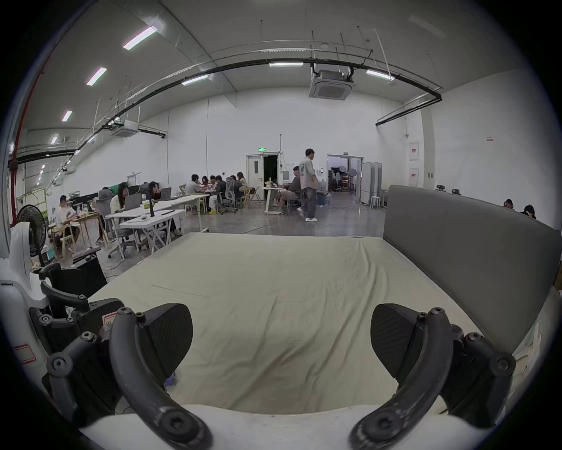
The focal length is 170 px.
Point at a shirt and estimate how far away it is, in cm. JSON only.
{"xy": [305, 168], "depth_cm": 380.8}
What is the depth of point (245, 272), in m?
0.928
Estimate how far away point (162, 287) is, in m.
0.716
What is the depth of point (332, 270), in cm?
92.2
